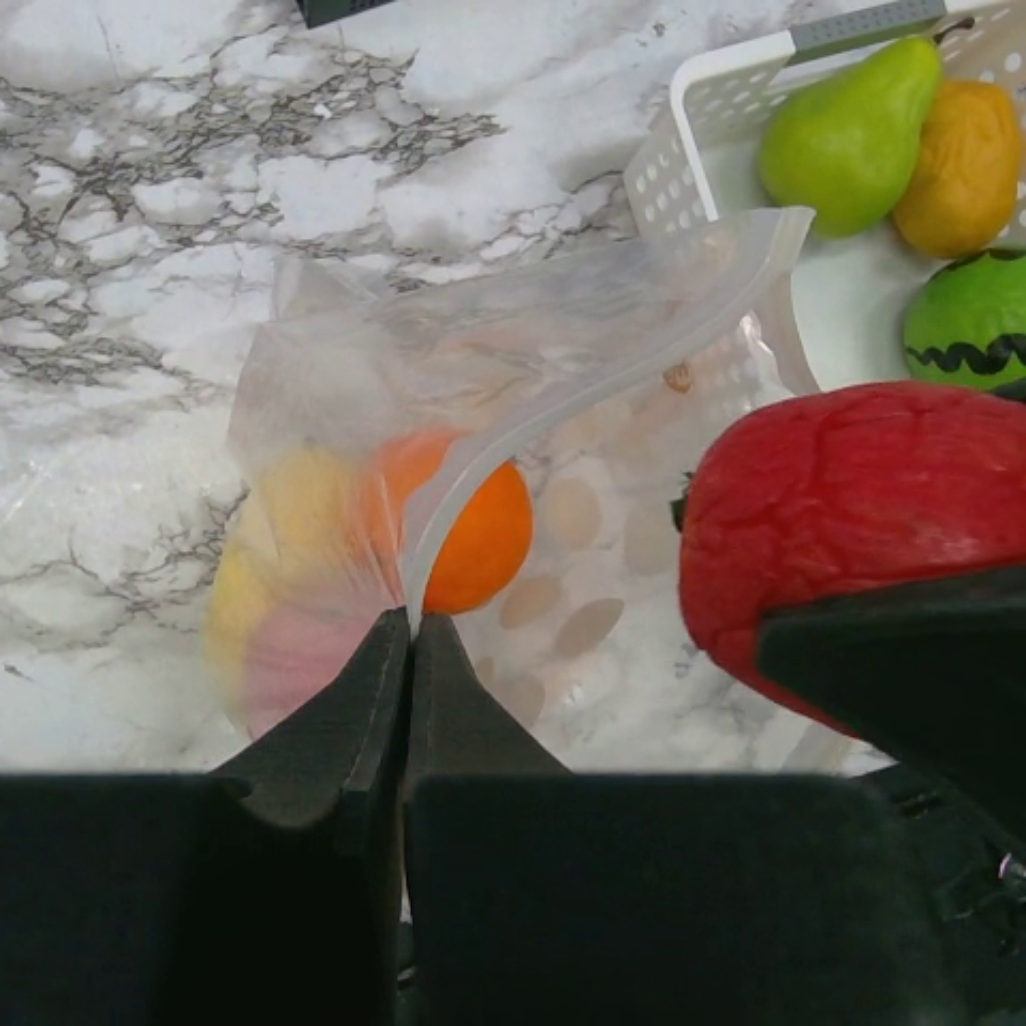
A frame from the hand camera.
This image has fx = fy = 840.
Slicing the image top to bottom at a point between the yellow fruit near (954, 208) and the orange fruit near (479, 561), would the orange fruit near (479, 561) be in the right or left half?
left
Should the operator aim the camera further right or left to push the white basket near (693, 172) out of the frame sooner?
left
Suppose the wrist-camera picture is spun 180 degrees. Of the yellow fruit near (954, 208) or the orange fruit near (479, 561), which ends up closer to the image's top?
the orange fruit
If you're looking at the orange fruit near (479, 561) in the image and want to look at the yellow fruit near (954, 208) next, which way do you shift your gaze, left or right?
right
